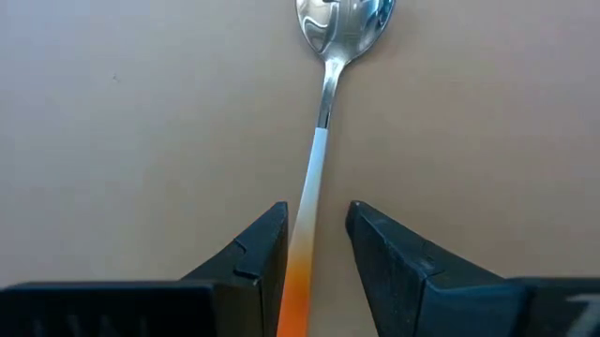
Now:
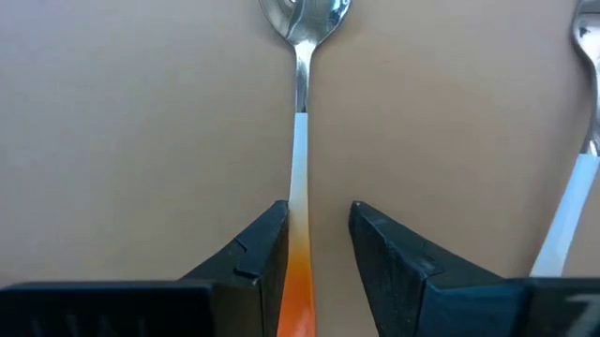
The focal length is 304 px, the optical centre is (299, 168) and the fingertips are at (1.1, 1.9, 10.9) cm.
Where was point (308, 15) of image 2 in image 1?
[342, 30]
